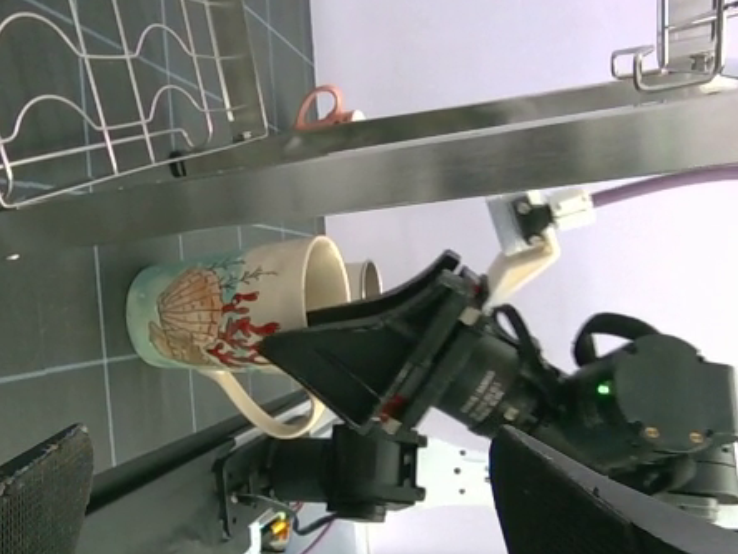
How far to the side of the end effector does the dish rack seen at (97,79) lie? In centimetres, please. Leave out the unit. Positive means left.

13.1

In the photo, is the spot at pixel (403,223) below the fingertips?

no

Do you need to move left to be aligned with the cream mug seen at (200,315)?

yes

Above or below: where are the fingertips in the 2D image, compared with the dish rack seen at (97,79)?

below

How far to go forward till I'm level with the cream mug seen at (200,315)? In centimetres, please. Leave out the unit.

21.1

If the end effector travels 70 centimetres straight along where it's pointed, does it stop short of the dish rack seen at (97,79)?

no

